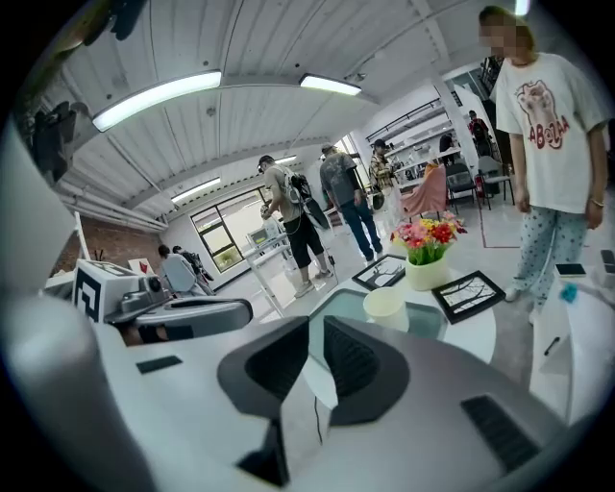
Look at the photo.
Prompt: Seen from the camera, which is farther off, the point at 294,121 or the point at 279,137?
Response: point at 279,137

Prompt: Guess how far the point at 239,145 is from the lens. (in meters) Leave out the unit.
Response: 2.54

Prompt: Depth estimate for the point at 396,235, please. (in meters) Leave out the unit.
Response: 0.35

